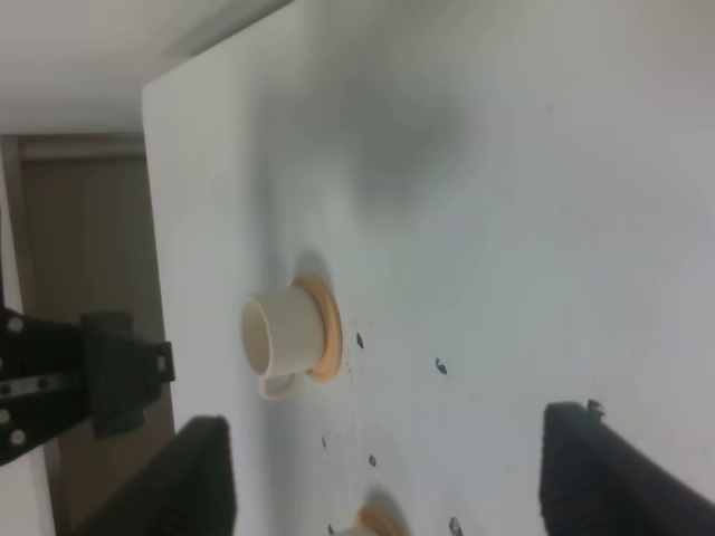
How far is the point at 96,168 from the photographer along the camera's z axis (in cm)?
104.6

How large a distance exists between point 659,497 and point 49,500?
953 millimetres

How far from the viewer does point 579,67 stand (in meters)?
0.244

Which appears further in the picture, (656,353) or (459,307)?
(459,307)

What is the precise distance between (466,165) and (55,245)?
0.878 metres

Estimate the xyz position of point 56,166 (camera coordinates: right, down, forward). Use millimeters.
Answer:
(-447, -157, 1016)

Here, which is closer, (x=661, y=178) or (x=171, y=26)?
(x=661, y=178)

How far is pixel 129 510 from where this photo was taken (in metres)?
0.086

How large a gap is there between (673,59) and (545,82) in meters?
0.055

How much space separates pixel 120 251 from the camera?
3.514 feet

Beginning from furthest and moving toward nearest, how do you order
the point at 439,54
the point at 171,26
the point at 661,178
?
the point at 171,26
the point at 439,54
the point at 661,178

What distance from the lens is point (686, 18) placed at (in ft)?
0.676

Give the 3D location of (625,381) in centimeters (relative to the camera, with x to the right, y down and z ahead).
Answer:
(9.6, 3.9, 24.1)

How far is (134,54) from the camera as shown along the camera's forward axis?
2.013 feet

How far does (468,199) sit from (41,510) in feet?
2.673

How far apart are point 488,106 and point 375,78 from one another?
0.095m

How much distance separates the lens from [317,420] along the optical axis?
0.477m

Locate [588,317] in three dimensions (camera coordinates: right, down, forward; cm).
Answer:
(8.7, 1.7, 25.3)

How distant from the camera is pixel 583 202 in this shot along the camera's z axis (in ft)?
0.816

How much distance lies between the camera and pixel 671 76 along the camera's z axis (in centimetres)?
21.2

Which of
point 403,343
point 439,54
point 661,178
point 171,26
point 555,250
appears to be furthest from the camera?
point 171,26

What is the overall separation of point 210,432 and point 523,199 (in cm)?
20.0

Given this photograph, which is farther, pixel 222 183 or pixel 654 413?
pixel 222 183
